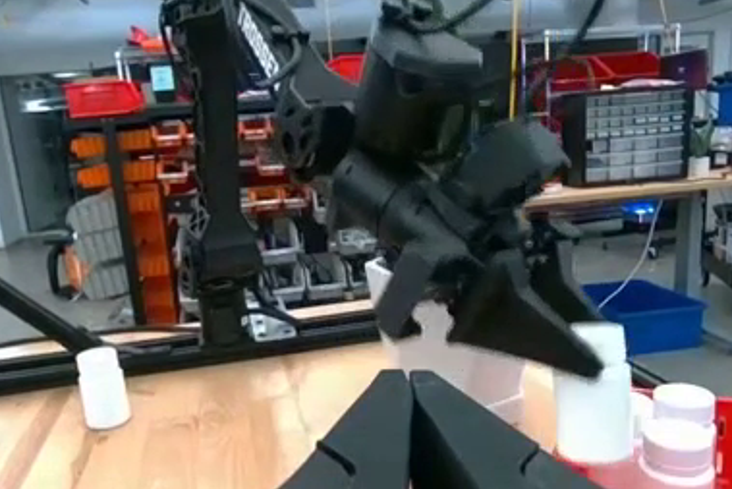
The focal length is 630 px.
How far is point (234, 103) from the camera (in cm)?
63.6
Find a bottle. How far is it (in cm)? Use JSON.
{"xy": [676, 470], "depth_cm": 34.6}
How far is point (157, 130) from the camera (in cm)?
249.9
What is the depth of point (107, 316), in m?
3.16
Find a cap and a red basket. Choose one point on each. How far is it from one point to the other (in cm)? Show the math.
Cap: pixel (684, 401), depth ≈ 39.0 cm
Red basket: pixel (97, 99), depth ≈ 251.3 cm
Difference in the image plane ≈ 146.0 cm
Depth difference = 251.3 − 39.0 = 212.3 cm
Total distance = √(difference in the image plane² + depth difference²) = √(146.0² + 212.3²) = 257.7 cm
